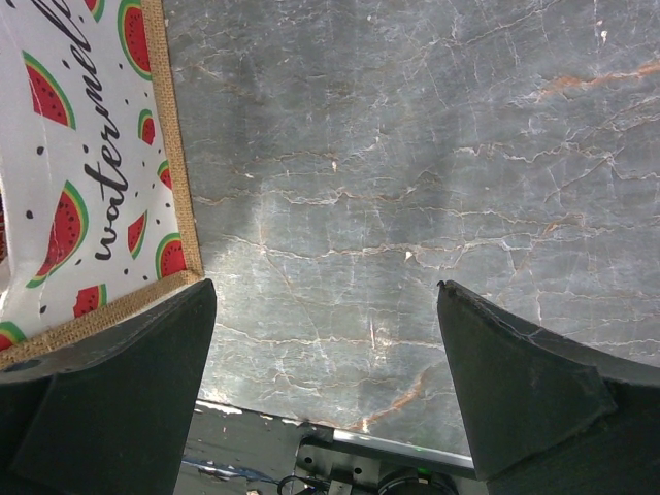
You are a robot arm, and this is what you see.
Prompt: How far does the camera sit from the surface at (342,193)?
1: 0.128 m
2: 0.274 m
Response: 2

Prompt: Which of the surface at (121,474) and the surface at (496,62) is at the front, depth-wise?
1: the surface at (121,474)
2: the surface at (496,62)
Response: 1

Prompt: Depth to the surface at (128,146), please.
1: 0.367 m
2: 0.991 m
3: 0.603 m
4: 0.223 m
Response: 4

